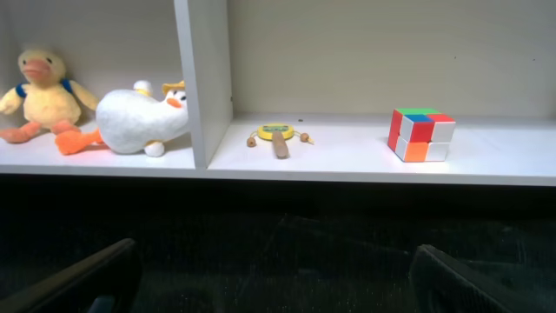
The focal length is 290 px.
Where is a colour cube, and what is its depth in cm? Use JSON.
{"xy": [420, 135], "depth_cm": 31.1}
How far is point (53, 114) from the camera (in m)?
0.39
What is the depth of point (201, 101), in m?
0.29
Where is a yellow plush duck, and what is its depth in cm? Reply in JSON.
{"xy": [39, 96], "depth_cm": 38.3}
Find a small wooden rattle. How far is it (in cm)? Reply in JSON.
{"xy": [277, 137], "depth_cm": 37.5}
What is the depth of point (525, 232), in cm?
35.2
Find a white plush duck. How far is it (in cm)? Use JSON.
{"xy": [138, 121], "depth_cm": 31.8}
